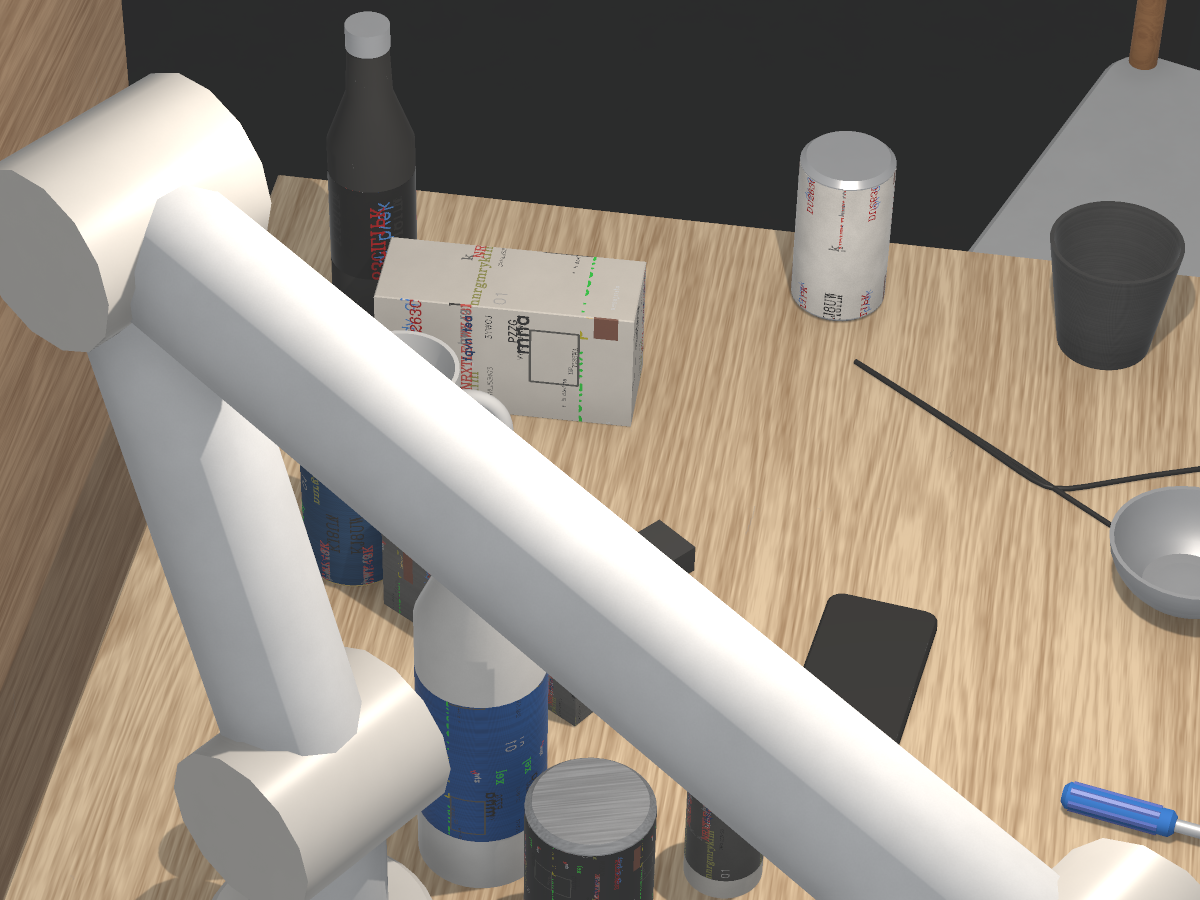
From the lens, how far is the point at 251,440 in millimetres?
1772

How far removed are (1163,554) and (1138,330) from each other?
192mm

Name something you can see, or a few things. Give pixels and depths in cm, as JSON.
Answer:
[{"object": "cup", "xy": [1111, 280], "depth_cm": 234.2}]

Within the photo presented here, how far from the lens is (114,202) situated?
1.68 meters

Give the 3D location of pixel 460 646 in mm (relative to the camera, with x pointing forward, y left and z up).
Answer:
(1917, 77, -108)

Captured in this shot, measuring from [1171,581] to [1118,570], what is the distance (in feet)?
0.17

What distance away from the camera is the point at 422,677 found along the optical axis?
6.405ft

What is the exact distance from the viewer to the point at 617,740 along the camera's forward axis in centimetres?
213.3

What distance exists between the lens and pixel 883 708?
2146mm

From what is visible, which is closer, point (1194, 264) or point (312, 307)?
point (312, 307)

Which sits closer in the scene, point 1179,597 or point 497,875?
point 497,875

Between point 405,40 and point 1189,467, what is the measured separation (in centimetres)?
207.8

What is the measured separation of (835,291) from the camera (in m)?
2.42

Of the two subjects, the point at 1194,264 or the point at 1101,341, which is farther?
the point at 1194,264

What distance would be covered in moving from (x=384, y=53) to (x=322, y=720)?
61.7 centimetres

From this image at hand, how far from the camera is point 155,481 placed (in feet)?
5.81

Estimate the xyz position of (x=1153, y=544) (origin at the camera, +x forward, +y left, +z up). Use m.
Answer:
(2.260, -0.359, -0.061)

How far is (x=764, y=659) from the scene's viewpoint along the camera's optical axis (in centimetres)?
156.5
